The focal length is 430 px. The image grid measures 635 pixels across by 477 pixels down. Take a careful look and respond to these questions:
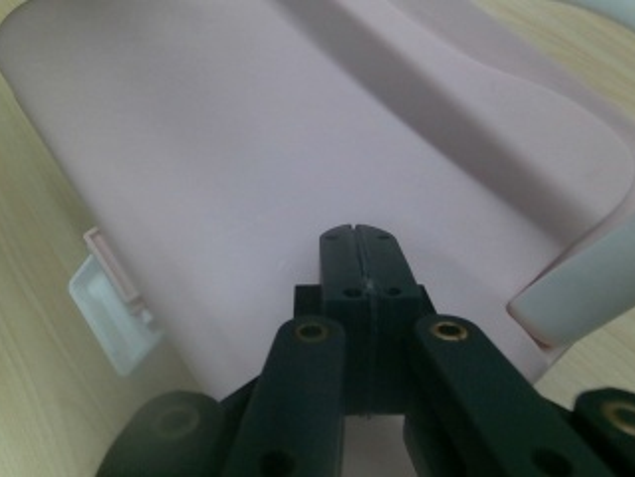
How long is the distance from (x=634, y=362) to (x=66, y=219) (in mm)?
367

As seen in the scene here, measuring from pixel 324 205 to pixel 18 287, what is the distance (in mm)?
262

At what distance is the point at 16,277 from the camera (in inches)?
10.94

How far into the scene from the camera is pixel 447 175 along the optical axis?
10.6 cm

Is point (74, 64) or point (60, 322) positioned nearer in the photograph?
point (74, 64)

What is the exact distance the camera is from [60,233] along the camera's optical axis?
289 mm

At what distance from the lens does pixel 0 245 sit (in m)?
0.287

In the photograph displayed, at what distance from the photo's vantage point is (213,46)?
0.450 ft

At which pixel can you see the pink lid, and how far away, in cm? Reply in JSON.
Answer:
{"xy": [243, 159], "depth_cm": 11.4}

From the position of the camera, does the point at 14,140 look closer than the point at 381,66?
No

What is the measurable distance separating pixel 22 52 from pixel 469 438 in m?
0.165

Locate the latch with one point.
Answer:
(108, 309)

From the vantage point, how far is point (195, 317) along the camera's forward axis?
0.094 m

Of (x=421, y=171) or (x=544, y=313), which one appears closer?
(x=544, y=313)

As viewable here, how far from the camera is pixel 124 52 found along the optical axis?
137 millimetres

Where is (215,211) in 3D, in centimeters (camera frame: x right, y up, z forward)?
(-2.5, 0.7, 10.5)

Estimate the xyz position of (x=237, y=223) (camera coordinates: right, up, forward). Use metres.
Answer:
(-0.019, 0.004, 0.103)

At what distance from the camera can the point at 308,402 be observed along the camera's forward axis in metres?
0.055

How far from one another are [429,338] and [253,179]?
0.063 metres
